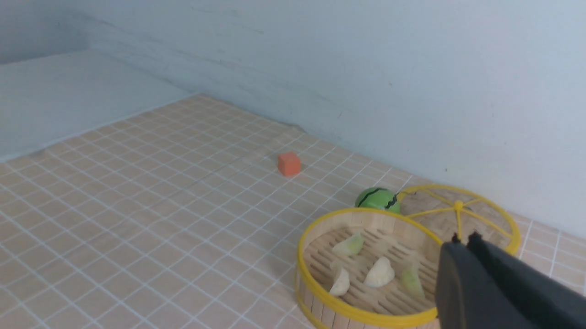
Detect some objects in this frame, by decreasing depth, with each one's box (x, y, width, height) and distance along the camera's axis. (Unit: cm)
orange block: [278, 152, 23, 24]; 85.2 cm
round yellow-rimmed basket: [397, 185, 124, 70]; 74.7 cm
green striped ball: [355, 187, 45, 27]; 70.0 cm
round yellow-rimmed basket: [295, 208, 147, 121]; 67.9 cm
pale green vegetable piece: [332, 232, 32, 24]; 65.2 cm
pale green vegetable piece: [401, 263, 24, 35]; 59.5 cm
white garlic bulb: [364, 257, 31, 31]; 59.3 cm
white garlic bulb: [329, 261, 21, 36]; 56.9 cm

